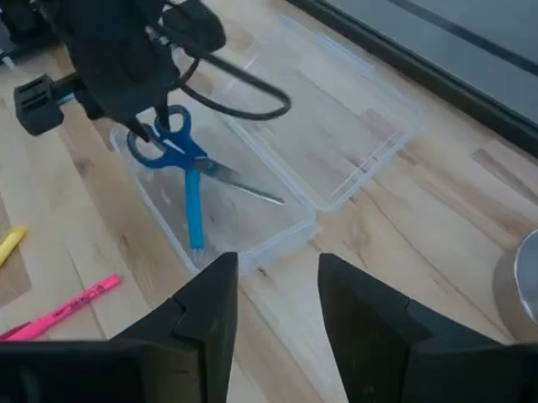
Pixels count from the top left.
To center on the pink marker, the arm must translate left.
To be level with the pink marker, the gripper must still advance 17 cm.
